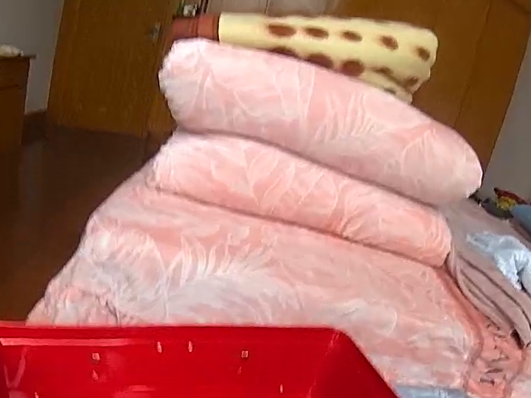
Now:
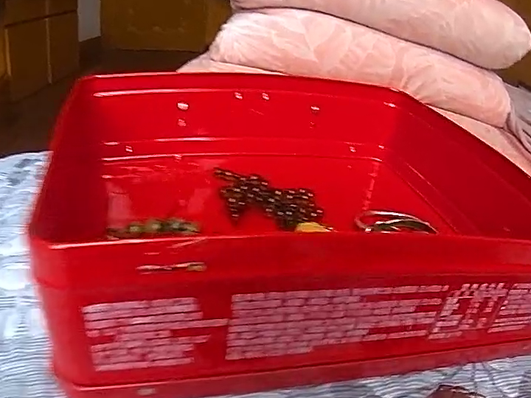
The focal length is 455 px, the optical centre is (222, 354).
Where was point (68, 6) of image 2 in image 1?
[18, 80]
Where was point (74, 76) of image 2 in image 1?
[14, 157]
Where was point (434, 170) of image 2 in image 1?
out of view
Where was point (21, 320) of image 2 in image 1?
out of view
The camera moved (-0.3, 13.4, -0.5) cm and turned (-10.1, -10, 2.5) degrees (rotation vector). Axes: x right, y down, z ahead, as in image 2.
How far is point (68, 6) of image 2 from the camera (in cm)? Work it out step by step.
Same point in image 1: (18, 80)
Lens distortion: too large to triangulate
Estimated depth ≈ 195.1 cm
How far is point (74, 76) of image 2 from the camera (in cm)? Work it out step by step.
Same point in image 1: (14, 157)
Lens distortion: too large to triangulate
Estimated depth ≈ 230.5 cm
